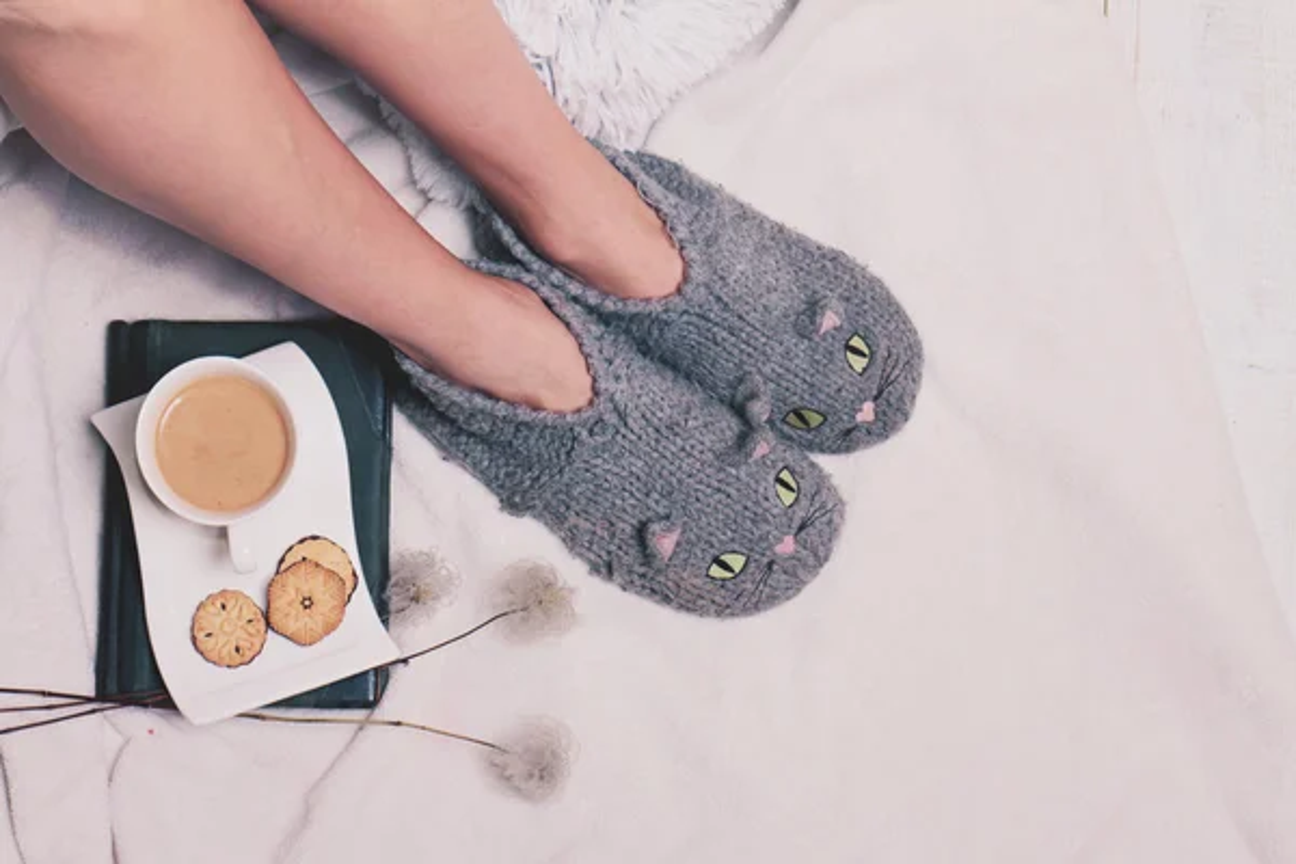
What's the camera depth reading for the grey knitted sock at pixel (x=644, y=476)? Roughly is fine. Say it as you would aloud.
Ninety-six centimetres
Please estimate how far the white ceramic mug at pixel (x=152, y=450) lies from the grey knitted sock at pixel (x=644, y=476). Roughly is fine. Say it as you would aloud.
Twenty-five centimetres
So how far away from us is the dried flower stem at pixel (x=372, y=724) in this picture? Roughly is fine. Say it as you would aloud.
Ninety-eight centimetres
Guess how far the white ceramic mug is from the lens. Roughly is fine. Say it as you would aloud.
Ninety centimetres
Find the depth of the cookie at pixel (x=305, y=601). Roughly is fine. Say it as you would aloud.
Ninety-four centimetres
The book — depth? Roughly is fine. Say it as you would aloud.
Ninety-eight centimetres
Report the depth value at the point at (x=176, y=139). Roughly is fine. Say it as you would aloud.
Seventy-eight centimetres
